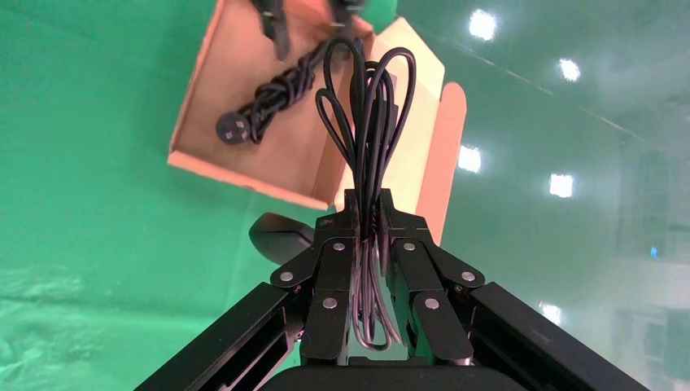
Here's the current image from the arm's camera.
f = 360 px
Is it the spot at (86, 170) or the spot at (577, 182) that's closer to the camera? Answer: spot at (86, 170)
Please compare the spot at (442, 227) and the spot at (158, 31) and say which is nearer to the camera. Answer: spot at (158, 31)
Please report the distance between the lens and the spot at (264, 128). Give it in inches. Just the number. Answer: 16.3
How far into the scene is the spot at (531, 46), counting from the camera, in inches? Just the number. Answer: 27.5
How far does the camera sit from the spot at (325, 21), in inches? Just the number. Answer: 17.3
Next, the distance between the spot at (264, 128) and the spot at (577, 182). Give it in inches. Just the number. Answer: 27.3
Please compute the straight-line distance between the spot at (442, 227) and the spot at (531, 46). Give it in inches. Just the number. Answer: 17.2
